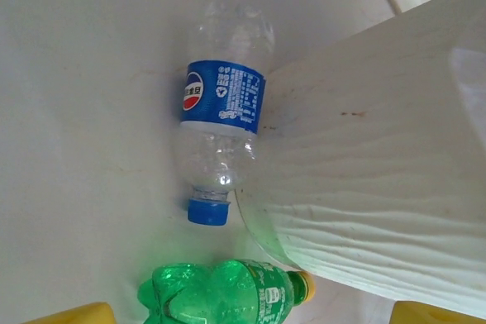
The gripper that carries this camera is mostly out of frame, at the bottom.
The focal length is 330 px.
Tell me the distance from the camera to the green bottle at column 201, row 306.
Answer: about 20.6cm
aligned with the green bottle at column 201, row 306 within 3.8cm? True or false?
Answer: false
